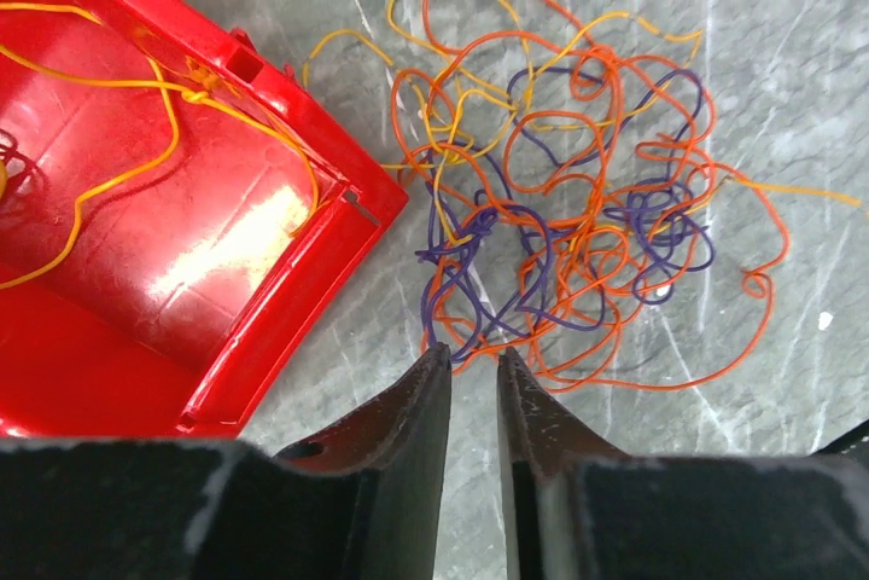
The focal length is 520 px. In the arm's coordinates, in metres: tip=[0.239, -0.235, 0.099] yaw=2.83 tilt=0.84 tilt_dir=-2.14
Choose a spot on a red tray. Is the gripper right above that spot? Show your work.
Red tray: at (144, 341)
Where the gripper would land: (428, 316)
Error right in the picture ≈ -0.113 m
Error up in the picture ≈ -0.008 m
Picture right, in the arm's axes = (cos(yaw), sin(yaw)) = (cos(2.83), sin(2.83)) = (-0.952, 0.307)
Picture up, in the arm's axes = (-sin(yaw), cos(yaw)) = (-0.307, -0.952)
Move = error right · picture right + error up · picture up = -0.113 · (-0.952, 0.307) + (-0.008) · (-0.307, -0.952) = (0.110, -0.027) m
New position = tip + move = (0.239, -0.235) + (0.110, -0.027) = (0.349, -0.262) m
Distance to move = √(0.110² + (-0.027)²) = 0.113 m
Lined up (within 0.02 m)? 0.113 ≥ 0.02, so no
